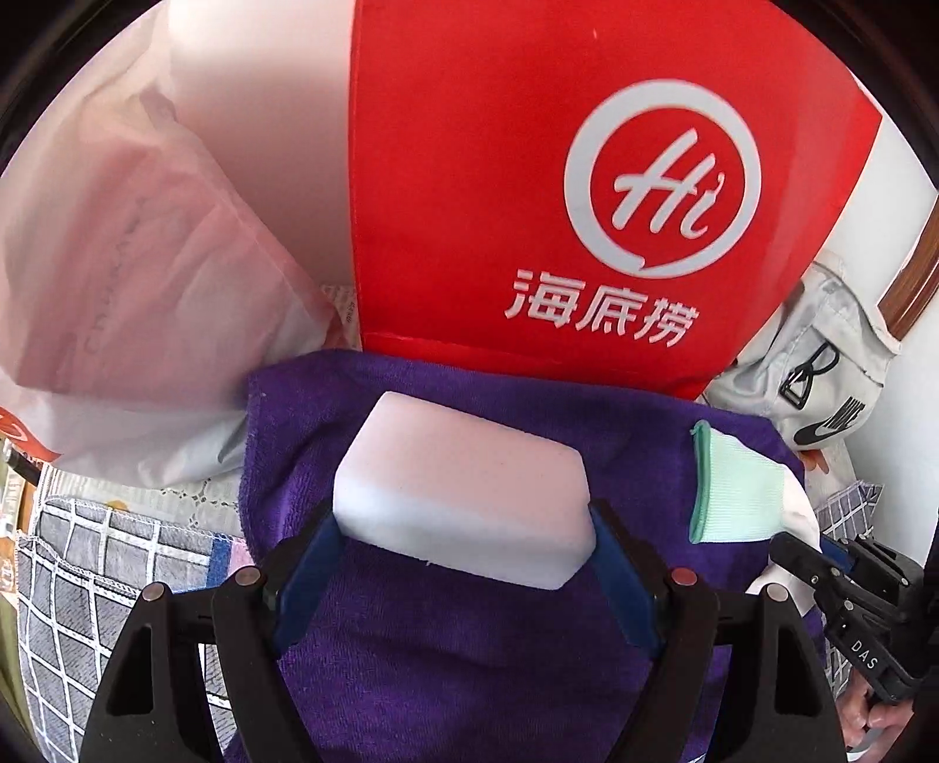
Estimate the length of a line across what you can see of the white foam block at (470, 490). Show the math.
Physical size ≈ 5.1 cm
Edges: (448, 567), (491, 422)
Size in pixels = √((491 - 448)² + (567 - 422)²) = 151 px
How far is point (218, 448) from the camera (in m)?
0.14
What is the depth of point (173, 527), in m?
0.14
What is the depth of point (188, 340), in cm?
9.7
